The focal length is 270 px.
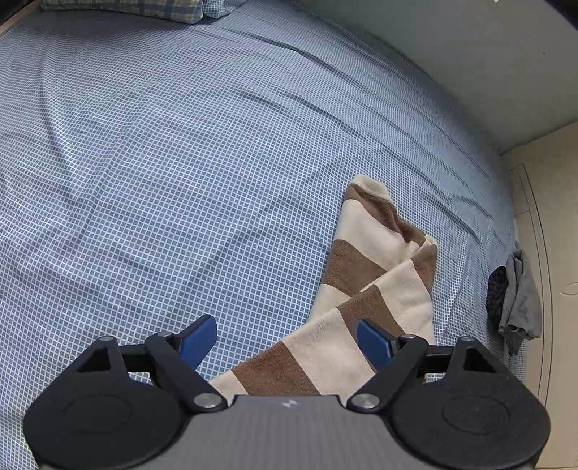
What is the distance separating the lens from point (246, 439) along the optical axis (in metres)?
0.045

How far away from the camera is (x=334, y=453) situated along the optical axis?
4.1cm

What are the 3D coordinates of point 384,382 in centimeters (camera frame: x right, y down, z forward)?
(2.6, 3.7, 6.7)

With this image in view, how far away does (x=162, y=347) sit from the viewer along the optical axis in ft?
0.271

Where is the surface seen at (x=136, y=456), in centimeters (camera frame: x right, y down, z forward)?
(-3.1, 4.0, 3.4)

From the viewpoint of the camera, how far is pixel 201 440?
0.142 feet

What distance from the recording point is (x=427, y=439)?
0.136 ft

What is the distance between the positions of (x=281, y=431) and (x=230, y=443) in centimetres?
1.1

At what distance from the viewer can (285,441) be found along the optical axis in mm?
45

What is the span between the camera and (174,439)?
0.042m

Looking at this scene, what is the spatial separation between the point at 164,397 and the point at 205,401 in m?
0.011

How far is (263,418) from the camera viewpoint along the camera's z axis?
0.052 m

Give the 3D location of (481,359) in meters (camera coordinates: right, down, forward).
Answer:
(0.066, 0.038, 0.073)

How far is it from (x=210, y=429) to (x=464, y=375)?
0.228ft

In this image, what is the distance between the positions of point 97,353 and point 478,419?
117mm

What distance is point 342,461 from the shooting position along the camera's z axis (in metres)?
0.039

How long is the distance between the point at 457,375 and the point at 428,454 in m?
0.033
